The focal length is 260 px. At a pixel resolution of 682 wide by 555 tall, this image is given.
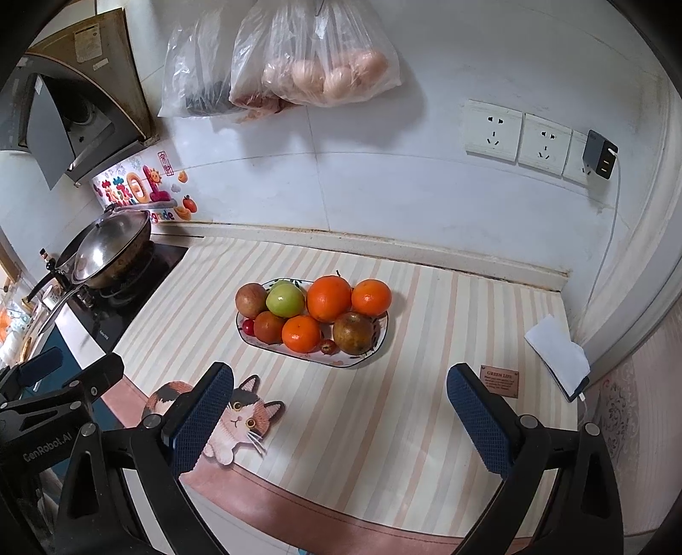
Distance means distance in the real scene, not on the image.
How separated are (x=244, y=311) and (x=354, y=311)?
0.191 m

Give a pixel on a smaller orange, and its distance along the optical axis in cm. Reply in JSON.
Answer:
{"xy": [371, 298], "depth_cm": 40.1}

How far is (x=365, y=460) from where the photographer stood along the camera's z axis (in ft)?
0.998

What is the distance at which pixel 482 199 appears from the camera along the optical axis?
389mm

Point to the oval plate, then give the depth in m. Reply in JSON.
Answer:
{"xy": [379, 337], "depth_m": 0.407}

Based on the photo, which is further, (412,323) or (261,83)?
(412,323)

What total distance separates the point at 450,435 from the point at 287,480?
236 millimetres

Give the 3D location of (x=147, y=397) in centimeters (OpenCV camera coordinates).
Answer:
(-38.1, 21.2, 38.9)

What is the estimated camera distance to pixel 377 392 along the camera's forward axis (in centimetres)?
37.1

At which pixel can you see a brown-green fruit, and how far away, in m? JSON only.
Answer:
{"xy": [353, 333], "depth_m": 0.376}

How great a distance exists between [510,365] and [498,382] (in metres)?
0.040

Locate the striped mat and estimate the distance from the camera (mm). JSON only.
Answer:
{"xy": [426, 384], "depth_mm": 367}

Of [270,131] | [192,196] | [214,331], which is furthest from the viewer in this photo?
[192,196]

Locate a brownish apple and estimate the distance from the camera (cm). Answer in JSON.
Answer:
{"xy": [252, 300], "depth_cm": 43.2}

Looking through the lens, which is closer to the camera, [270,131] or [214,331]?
[270,131]

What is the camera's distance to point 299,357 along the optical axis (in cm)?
39.5

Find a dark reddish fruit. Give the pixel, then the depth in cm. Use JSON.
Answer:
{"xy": [269, 327], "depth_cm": 40.9}

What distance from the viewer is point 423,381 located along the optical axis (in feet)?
1.219

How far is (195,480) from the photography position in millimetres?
286

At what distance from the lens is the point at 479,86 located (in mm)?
249

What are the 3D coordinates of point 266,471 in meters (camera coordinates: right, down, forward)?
(-0.103, 0.259, 0.301)

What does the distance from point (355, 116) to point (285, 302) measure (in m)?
0.322

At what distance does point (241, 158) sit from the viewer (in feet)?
1.602
